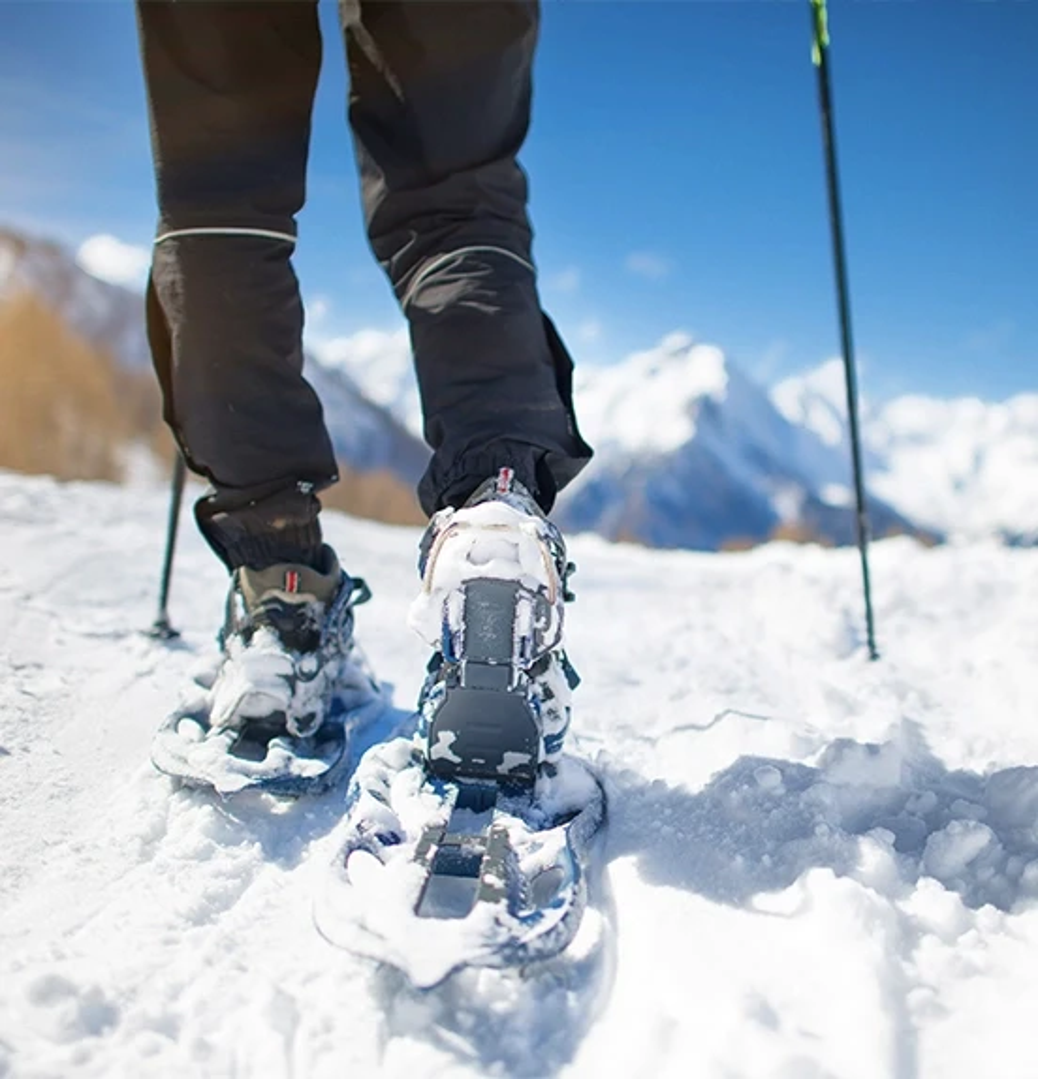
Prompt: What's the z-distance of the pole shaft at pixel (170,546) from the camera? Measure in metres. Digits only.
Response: 1.57

